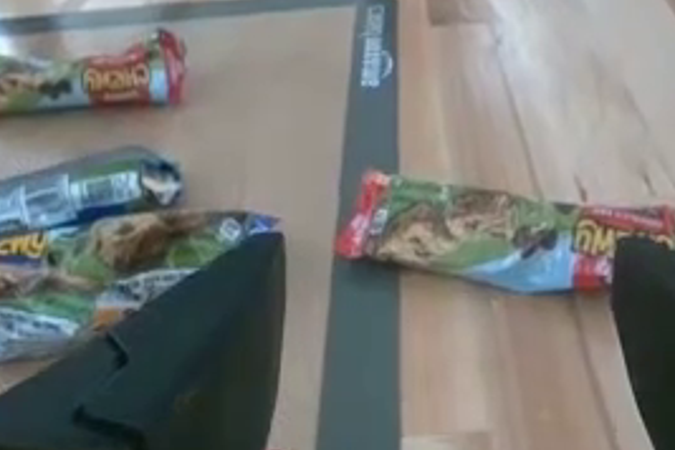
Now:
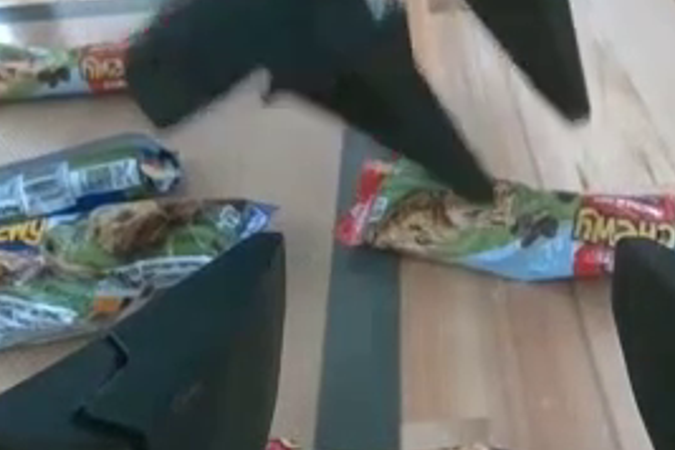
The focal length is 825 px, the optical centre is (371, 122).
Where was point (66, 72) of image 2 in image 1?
[68, 84]
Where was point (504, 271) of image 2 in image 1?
[503, 283]
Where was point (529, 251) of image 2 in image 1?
[529, 263]
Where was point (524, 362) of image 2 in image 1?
[524, 374]
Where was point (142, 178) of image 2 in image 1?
[143, 190]
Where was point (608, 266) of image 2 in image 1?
[606, 278]
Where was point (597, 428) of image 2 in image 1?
[597, 441]
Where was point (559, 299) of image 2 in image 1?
[559, 311]
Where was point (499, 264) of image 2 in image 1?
[498, 275]
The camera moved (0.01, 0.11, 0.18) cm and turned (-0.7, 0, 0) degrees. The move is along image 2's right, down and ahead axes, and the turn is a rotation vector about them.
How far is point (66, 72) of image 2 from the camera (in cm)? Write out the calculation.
Match in image 1: (68, 84)
Lens distortion: small
Without the rotation = (68, 84) rotated by (0.7, 0, 0) degrees = (68, 74)
Parallax in x = 68 - 66 = 2 px, too small to triangulate
Depth: about 41.3 cm
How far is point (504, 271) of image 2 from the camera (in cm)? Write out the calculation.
Match in image 1: (503, 283)
Lens distortion: small
Without the rotation = (503, 283) rotated by (0.7, 0, 0) degrees = (503, 273)
Parallax in y = 273 - 271 = 2 px, too small to triangulate
Depth: about 28.2 cm
